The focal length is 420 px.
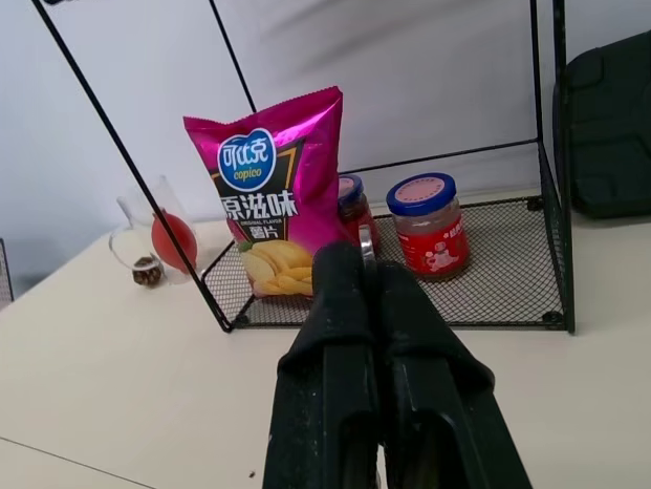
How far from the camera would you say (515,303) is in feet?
1.065

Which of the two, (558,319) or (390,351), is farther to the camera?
(558,319)

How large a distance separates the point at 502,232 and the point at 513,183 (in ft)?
0.298

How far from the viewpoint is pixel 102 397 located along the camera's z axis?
38.7cm

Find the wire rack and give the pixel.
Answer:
(495,278)

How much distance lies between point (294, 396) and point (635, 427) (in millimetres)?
249

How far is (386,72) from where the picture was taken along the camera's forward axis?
463mm

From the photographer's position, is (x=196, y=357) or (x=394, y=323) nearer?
(x=394, y=323)

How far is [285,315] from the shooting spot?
40.4 centimetres

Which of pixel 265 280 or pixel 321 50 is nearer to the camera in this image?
pixel 265 280

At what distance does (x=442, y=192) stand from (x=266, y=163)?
0.479 ft

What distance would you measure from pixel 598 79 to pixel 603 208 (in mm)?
108

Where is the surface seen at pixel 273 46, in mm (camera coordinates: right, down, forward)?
(-63, -239, 494)

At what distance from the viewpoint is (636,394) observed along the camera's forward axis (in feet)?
0.780

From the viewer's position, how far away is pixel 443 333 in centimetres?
6.8

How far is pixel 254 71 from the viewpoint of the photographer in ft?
1.696

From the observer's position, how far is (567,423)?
236 millimetres

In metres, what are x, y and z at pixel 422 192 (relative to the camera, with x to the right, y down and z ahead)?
(0.084, -0.045, 0.354)
